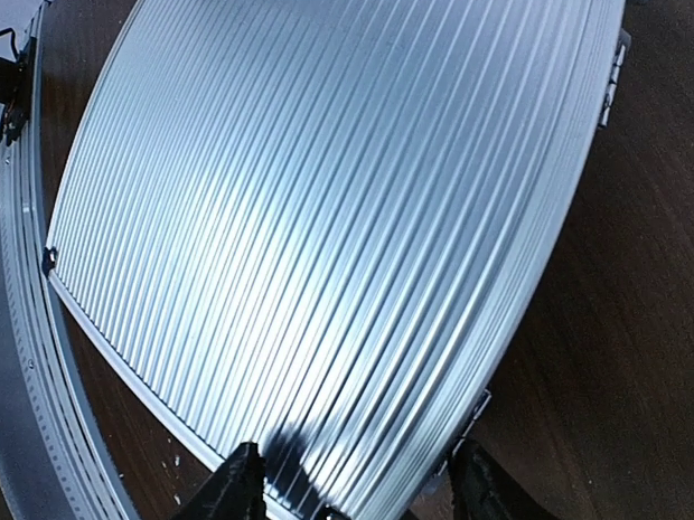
[INFO] depth separation the point at (480, 514) to the point at (75, 55) (centimeters): 23
[INFO] depth separation the point at (561, 265) to the point at (22, 211) (centimeters): 19
[INFO] spatial distance the point at (561, 265) to the point at (128, 98) (centimeters): 18
[INFO] range to the point at (540, 437) (centimeters): 12
